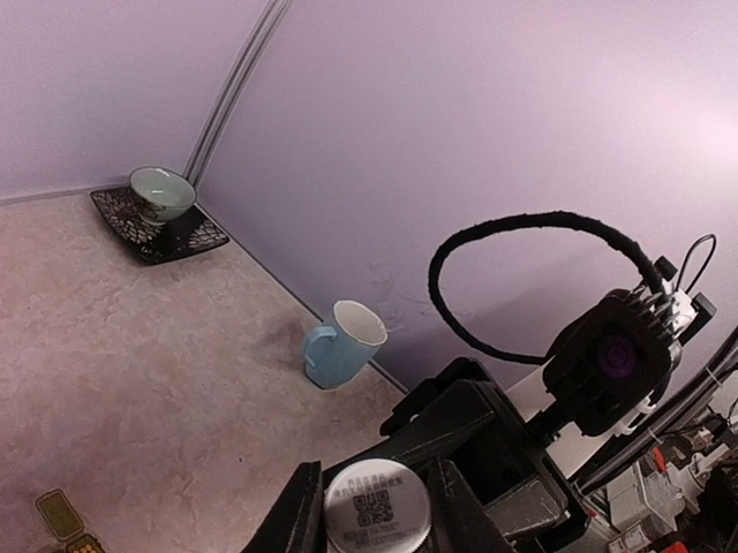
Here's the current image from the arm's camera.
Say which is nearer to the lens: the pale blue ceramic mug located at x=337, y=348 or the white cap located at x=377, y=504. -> the white cap
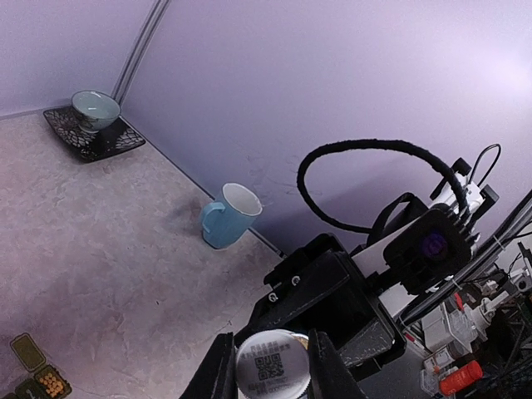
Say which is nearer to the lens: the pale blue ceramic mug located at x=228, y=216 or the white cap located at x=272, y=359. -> the white cap
